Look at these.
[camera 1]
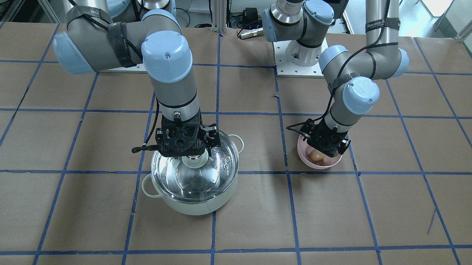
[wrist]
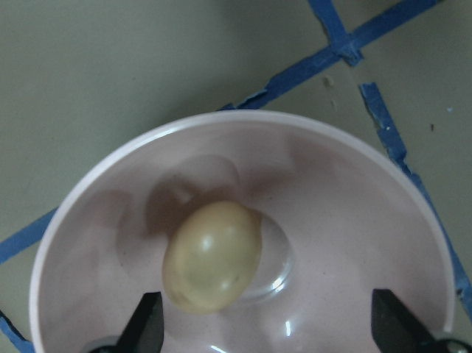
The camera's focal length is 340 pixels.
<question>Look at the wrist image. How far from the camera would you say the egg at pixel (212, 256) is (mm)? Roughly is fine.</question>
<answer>156 mm.</answer>
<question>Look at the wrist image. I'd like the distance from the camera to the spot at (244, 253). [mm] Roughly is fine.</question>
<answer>160 mm.</answer>
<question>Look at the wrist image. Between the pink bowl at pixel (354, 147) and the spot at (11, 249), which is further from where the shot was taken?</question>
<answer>The spot at (11, 249).</answer>
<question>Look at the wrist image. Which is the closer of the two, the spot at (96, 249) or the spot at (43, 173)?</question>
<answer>The spot at (96, 249).</answer>
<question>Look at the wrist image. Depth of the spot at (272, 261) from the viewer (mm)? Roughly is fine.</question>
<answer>181 mm.</answer>
